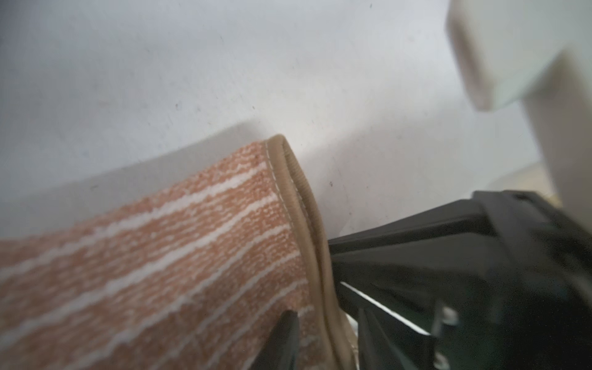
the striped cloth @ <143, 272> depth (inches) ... 3
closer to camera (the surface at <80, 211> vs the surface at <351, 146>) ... surface at <80, 211>
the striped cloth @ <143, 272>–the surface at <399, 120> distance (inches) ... 7
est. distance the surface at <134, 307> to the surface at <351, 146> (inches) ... 5
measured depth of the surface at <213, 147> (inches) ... 4
